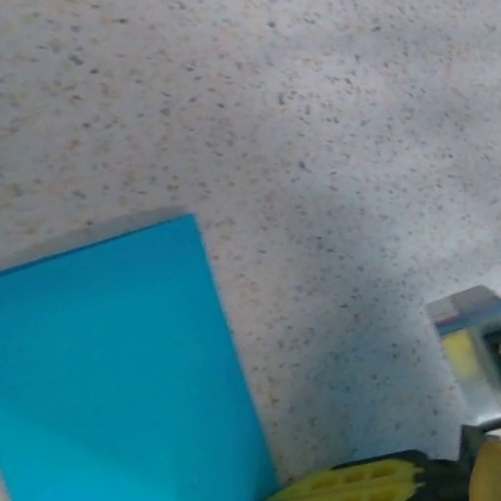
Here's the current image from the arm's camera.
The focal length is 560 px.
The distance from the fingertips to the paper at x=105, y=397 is 111 millimetres.
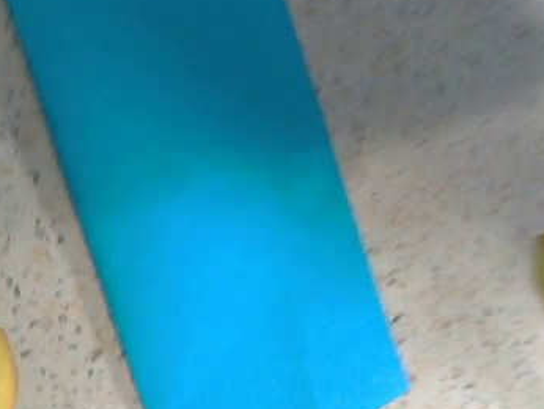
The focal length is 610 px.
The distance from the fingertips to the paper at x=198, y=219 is 123 millimetres.
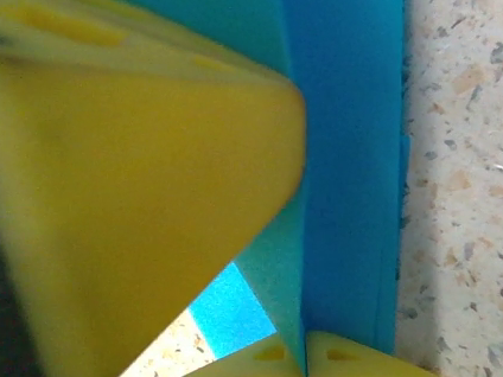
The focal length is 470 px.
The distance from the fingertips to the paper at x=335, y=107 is 49 millimetres.
